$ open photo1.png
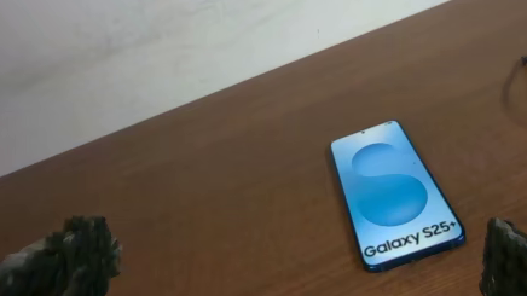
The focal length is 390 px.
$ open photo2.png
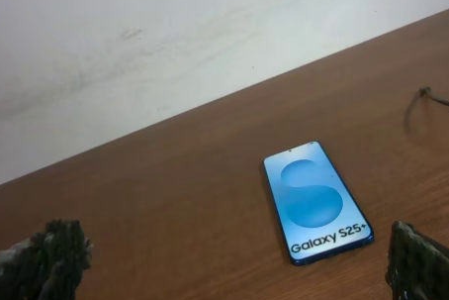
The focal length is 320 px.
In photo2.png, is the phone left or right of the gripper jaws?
Right
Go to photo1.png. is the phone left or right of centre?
Right
